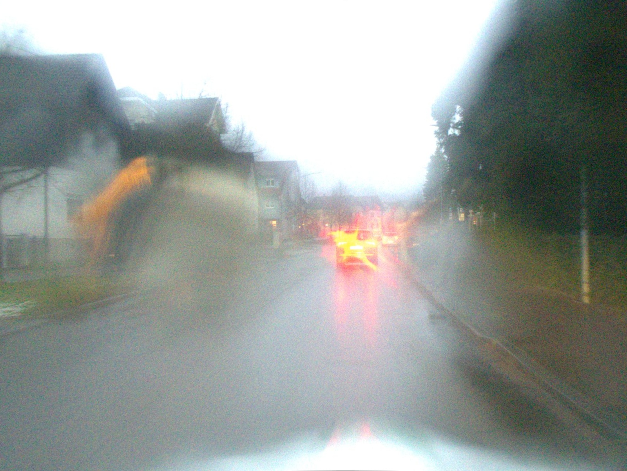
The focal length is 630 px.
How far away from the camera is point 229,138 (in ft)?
110

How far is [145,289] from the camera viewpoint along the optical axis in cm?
1745

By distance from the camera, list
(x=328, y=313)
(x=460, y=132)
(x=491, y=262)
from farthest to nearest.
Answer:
(x=491, y=262) → (x=460, y=132) → (x=328, y=313)

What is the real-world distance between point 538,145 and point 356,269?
1417cm

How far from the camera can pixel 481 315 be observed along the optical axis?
11.0m

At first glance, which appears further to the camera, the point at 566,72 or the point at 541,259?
the point at 541,259

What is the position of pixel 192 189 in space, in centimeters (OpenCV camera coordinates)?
(-606, -222, 3223)

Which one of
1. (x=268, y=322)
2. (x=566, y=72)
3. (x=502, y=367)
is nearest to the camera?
(x=502, y=367)

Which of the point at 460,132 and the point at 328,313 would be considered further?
the point at 460,132

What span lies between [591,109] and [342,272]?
1915 centimetres

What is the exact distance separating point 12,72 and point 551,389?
1537cm

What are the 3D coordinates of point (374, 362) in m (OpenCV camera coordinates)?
(0.70, 1.40, 7.33)

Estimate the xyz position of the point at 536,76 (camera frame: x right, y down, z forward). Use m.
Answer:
(3.48, -2.36, 9.72)

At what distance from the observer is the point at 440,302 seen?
45.7ft

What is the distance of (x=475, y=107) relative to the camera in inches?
607

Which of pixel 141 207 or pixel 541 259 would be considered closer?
pixel 541 259

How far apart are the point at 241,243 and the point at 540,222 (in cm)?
4610

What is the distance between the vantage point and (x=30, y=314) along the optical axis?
1209 centimetres

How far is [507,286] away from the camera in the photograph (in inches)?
618

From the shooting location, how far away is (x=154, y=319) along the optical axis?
36.8 feet

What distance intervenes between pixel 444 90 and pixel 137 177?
25776mm

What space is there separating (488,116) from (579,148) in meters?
5.69

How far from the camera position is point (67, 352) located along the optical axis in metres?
8.23
